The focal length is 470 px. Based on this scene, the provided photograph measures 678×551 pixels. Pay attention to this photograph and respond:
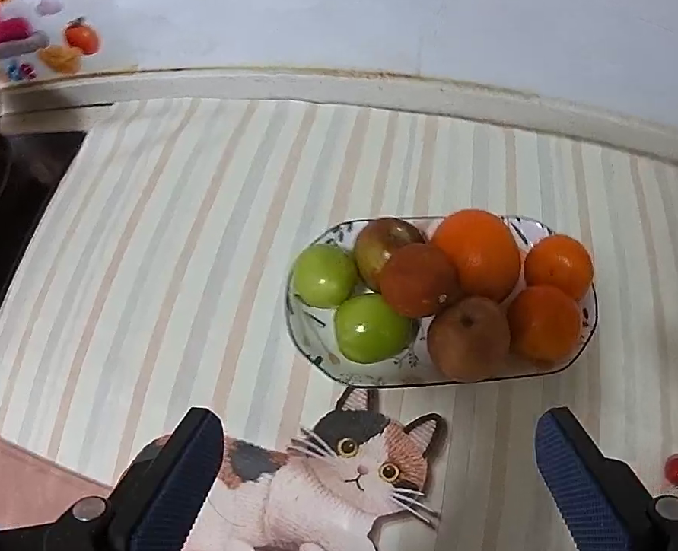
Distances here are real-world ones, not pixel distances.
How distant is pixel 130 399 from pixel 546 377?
14.91 inches

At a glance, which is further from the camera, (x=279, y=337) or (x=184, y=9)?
(x=184, y=9)

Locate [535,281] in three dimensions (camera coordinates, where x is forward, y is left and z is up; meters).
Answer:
(0.376, -0.168, -0.005)

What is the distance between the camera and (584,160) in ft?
1.62

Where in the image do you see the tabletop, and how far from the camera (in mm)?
(192,240), 469 mm

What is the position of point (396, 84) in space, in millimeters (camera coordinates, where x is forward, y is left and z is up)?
(510, -64, 223)

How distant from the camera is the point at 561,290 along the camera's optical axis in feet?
1.19

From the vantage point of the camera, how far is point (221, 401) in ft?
1.27

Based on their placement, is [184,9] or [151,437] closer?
[151,437]

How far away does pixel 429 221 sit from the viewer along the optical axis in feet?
1.42

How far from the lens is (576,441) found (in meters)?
0.09

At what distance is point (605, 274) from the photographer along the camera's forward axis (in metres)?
0.42

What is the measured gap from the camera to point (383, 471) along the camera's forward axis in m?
0.35

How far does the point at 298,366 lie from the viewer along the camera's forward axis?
400mm

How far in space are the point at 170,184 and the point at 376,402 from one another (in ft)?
1.10

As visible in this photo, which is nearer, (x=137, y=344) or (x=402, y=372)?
(x=402, y=372)

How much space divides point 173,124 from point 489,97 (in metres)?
0.39

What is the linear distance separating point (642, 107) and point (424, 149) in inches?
11.09
